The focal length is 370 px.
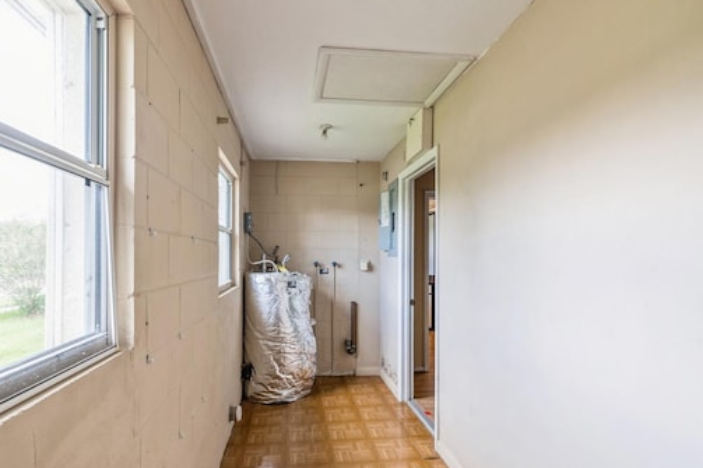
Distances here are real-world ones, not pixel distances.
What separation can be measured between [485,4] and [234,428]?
2904 mm

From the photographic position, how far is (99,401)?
79 cm

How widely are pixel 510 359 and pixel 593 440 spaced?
464mm

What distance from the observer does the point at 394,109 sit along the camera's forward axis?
8.74ft

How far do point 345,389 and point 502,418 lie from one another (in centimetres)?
205

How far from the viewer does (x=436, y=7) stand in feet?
5.16

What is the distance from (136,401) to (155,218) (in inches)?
21.7

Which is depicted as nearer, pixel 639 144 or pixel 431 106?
pixel 639 144

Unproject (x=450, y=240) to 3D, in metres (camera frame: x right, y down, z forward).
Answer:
(0.58, 0.05, 2.26)

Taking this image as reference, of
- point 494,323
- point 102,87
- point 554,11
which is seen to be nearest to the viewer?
point 102,87

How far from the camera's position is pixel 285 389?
3121 millimetres

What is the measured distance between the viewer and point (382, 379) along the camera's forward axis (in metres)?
3.77

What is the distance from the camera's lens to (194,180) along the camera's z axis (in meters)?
1.61

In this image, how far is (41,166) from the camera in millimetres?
737

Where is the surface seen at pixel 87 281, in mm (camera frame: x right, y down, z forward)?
(-674, 122, 881)

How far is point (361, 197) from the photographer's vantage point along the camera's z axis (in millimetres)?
4039

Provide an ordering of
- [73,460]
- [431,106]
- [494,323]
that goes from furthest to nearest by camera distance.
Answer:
[431,106]
[494,323]
[73,460]

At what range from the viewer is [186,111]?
4.92 ft

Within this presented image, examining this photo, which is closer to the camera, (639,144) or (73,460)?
(73,460)

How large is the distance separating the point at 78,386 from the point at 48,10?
32.7 inches

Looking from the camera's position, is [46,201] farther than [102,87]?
No

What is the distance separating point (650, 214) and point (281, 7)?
1.47 meters

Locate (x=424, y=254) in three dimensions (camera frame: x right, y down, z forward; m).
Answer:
(0.74, 0.23, 3.89)
